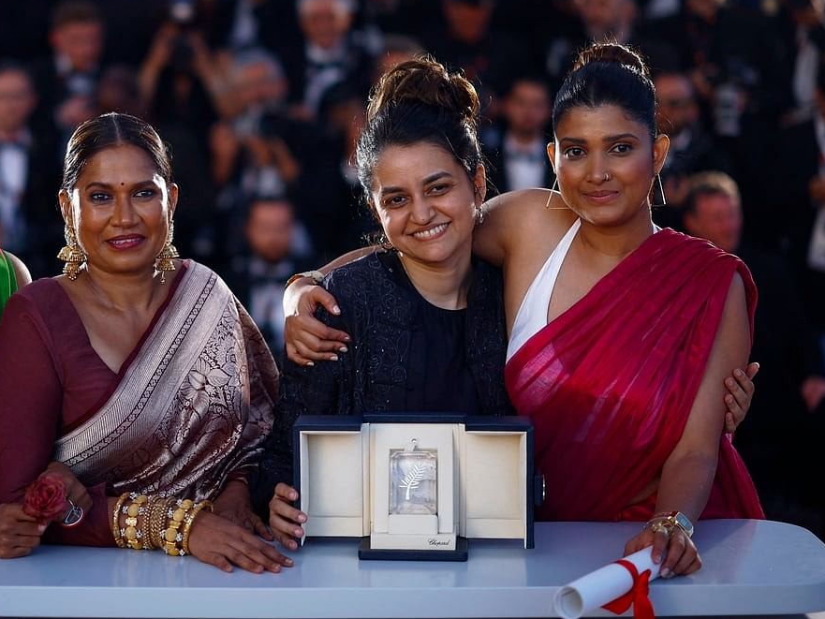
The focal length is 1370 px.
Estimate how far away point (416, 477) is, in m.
2.36
